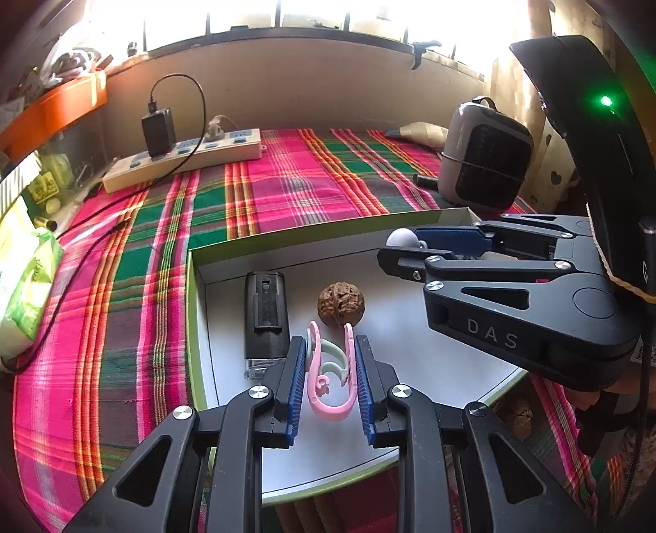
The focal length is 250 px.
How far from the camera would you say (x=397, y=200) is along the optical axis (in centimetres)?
26.7

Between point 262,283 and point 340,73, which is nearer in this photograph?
point 262,283

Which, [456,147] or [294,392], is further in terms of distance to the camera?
[456,147]

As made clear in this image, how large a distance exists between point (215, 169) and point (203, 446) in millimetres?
317

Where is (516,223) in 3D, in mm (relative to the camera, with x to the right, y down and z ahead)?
(120, -35, 124)

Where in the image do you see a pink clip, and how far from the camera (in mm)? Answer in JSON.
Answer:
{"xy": [333, 412], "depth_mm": 98}

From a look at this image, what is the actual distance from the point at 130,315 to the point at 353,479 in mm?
179

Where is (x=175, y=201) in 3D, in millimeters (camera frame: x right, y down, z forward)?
(-172, -87, 239)

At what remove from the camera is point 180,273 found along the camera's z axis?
6.82 inches

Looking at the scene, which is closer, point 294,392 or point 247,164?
point 294,392

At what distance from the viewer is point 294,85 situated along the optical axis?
394 mm

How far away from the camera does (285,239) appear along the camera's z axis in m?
0.166

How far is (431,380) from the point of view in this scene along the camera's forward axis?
138 millimetres

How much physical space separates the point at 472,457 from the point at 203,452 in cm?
8.0

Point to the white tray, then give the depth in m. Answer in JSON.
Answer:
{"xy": [431, 361], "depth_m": 0.146}

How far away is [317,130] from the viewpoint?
0.414 m

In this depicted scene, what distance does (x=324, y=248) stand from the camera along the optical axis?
18.4 cm

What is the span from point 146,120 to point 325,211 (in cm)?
28.8

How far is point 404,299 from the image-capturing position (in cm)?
17.6
